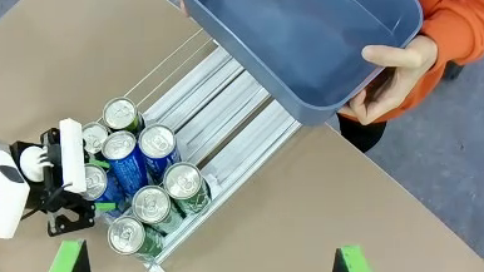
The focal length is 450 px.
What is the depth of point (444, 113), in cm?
164.0
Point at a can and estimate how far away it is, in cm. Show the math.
Position in the image: (119, 149)
Edges: (112, 169), (141, 155)
Span in pixels = sqrt((141 - 112)^2 + (169 - 155)^2) = 32 px
Real span ≈ 4.6 cm
Depth = focal length * real span / span in pixels = 450 * 4.6 / 32 = 64.7 cm
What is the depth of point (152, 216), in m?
0.587
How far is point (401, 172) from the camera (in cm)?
158.6
